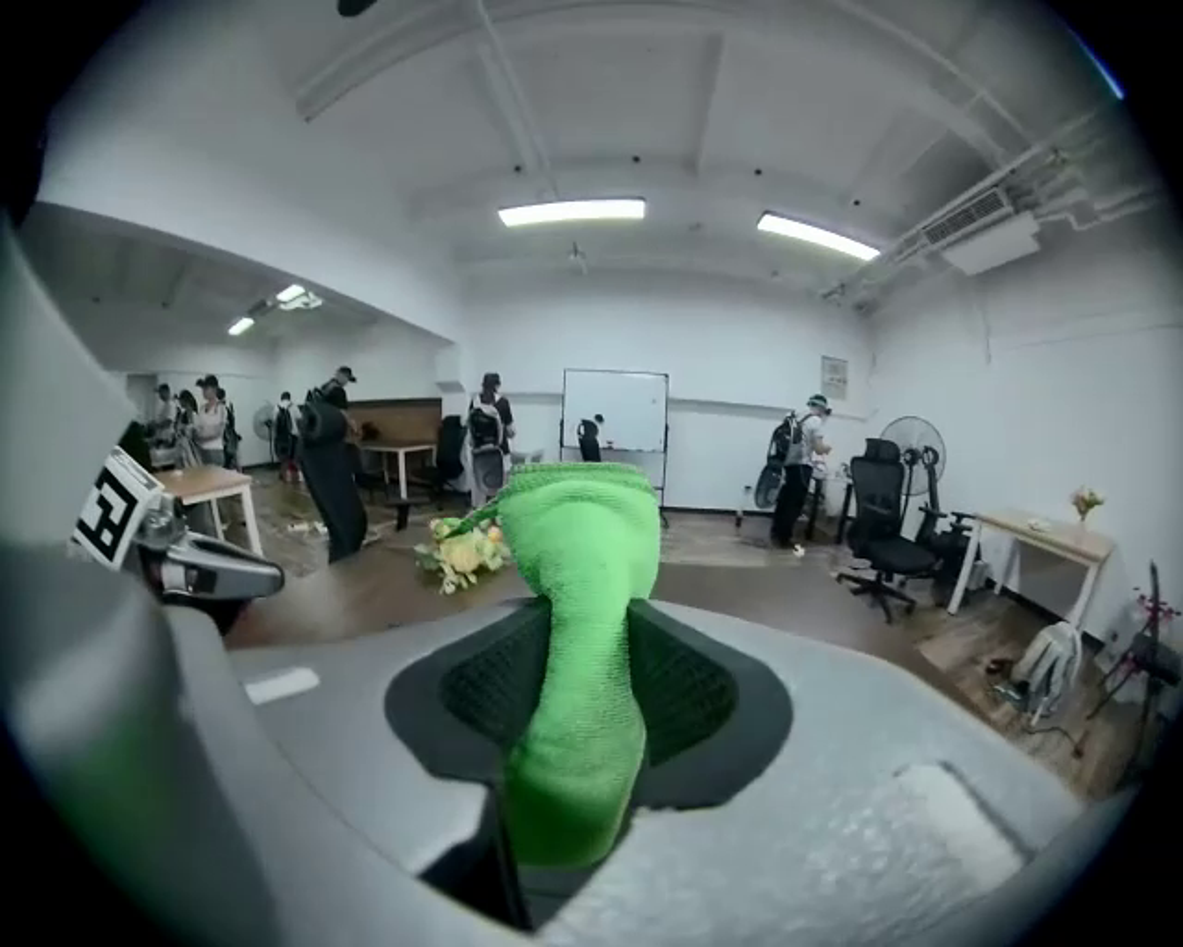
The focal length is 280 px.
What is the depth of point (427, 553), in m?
0.562
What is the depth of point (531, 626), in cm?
7.7
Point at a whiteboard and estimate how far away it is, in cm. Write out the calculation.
Location: (631, 400)
Endpoints: (562, 408), (665, 413)
Apparent span = sqrt((665 - 562)**2 + (413 - 408)**2) = 103 px
True span ~ 117.4 cm
Depth = focal length * true span / apparent span = 280 * 117.4 / 103 = 319.1 cm
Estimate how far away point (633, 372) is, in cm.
304.5
